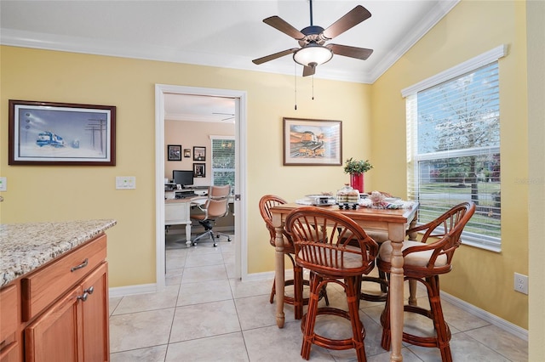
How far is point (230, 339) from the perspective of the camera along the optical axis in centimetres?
179

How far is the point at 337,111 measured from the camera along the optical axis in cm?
318

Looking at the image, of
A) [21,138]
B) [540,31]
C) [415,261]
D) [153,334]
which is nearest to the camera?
[540,31]

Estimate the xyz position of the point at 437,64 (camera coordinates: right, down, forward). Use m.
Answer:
(1.59, -1.13, 2.41)

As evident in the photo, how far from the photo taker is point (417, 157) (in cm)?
272

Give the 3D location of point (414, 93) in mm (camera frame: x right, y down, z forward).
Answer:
(1520, -936, 2680)

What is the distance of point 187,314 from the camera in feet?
7.00

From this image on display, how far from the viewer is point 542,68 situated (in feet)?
2.48

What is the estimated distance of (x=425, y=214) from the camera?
2658 millimetres

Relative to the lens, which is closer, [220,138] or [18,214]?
[18,214]

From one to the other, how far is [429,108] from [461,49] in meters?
0.55

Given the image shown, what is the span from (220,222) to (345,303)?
3.68 meters

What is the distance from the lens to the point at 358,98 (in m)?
3.27

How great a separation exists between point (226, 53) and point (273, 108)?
0.77m

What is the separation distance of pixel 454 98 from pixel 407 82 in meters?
0.60

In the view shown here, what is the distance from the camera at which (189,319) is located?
206 centimetres

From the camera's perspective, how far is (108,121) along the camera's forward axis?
245 cm

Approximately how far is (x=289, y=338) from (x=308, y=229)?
89 cm

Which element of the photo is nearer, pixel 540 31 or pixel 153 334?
pixel 540 31

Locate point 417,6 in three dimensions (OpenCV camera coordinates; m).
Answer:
(1.34, -1.61, 2.31)

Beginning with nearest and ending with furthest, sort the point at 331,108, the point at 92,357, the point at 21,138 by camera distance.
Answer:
1. the point at 92,357
2. the point at 21,138
3. the point at 331,108

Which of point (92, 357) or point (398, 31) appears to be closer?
point (92, 357)

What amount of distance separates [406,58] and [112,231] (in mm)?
3606
